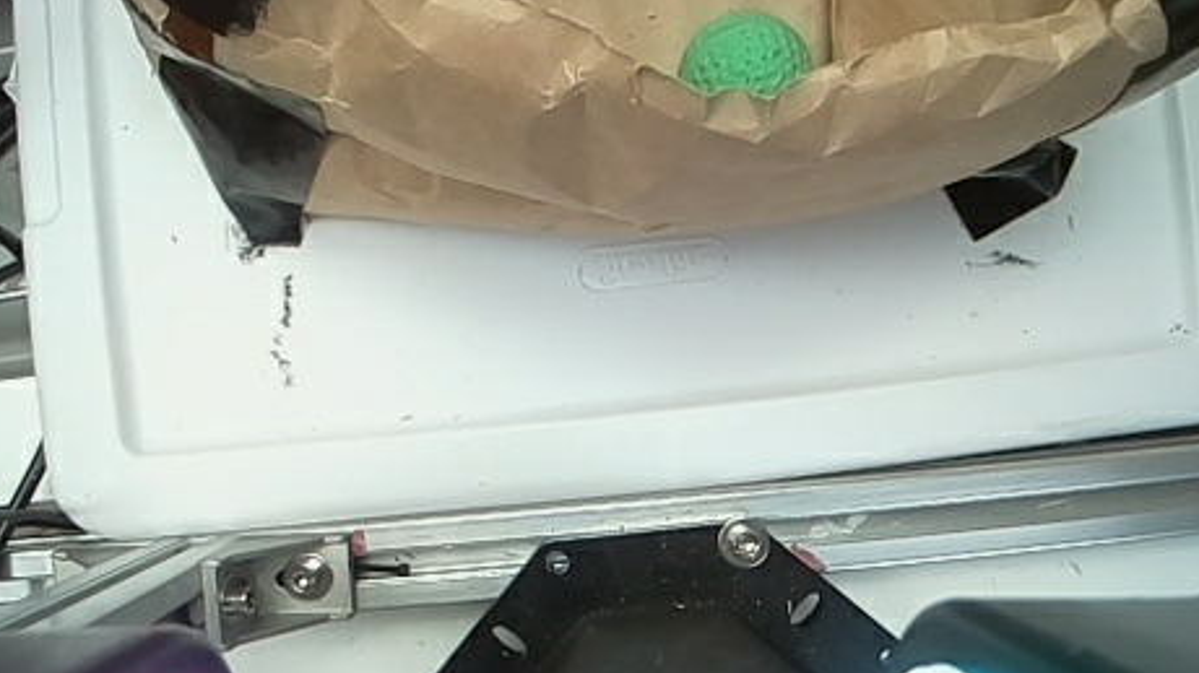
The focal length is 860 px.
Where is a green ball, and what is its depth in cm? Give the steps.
Position in the image: (752, 55)
Edge pixels: (685, 55), (810, 55)
Size in pixels = 810 − 685 = 125 px
Physical size ≈ 3.5 cm
Depth = focal length × physical size ÷ size in pixels = 860 × 3.5 ÷ 125 = 24.1 cm
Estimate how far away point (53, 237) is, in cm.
28.1
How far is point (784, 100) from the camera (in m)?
0.146
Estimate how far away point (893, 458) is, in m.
0.274
